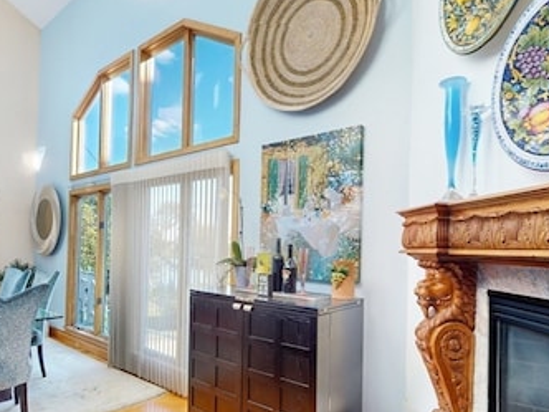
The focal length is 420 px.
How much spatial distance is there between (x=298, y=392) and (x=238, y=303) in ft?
1.89

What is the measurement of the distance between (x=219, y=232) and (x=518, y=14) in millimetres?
2272

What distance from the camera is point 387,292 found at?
2.43 meters

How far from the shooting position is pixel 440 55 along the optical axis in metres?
2.24

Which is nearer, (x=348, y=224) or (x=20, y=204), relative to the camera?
(x=348, y=224)

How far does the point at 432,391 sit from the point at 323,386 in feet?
1.70

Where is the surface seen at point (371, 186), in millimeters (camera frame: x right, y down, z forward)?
(545, -106, 2572)

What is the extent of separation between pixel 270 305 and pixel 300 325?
21 centimetres

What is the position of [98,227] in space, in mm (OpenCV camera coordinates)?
(-2147, 264, 4908)

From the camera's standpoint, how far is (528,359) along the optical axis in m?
1.60

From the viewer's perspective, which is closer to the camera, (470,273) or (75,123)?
(470,273)

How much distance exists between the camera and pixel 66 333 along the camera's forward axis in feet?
16.7

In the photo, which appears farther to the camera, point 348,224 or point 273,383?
point 348,224

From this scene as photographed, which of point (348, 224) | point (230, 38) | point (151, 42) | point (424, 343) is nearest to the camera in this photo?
point (424, 343)

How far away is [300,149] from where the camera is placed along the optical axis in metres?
2.91

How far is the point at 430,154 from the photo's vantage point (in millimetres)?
2239

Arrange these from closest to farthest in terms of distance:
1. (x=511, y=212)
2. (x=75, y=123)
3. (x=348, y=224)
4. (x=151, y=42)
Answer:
(x=511, y=212) < (x=348, y=224) < (x=151, y=42) < (x=75, y=123)

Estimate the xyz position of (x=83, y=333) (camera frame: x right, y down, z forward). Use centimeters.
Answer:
(-234, 155, 483)

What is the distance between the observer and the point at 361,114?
2655mm

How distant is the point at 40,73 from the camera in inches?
246

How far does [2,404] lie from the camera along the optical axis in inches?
120

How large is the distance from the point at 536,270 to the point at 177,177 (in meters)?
2.90

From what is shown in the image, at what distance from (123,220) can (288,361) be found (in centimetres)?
274
